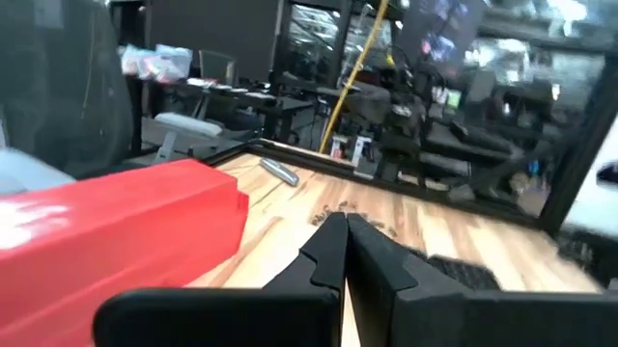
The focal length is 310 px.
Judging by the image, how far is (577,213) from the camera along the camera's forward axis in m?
0.624

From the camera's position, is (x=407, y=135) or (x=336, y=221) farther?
(x=407, y=135)

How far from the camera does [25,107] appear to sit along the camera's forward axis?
770mm

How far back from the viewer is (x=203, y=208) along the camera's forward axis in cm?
32.0

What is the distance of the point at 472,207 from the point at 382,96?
31.9 cm

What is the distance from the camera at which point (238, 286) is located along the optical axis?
334 mm

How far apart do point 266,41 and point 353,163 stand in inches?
58.53

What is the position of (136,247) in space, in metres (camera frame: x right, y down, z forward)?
(-0.147, 0.060, 0.261)

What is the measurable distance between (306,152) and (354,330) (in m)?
0.563

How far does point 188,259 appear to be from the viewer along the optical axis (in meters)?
0.318

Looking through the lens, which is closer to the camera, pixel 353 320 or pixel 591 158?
pixel 353 320

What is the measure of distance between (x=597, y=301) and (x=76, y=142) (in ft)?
3.731

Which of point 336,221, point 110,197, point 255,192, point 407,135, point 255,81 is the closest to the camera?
point 336,221

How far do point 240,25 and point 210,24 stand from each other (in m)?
0.196

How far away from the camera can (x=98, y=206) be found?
24.6 cm

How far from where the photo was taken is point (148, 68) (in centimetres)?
183.0

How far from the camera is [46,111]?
32.29 inches

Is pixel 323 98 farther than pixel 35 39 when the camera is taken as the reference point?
Yes

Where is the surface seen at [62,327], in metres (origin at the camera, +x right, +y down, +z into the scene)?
(-0.177, 0.107, 0.220)

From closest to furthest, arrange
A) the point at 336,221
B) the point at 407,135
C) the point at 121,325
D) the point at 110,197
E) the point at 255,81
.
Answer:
the point at 121,325
the point at 336,221
the point at 110,197
the point at 407,135
the point at 255,81

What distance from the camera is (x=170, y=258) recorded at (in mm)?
297

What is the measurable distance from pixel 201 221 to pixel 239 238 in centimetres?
7.2

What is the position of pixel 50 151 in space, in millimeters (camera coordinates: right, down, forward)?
(-706, -67, 837)
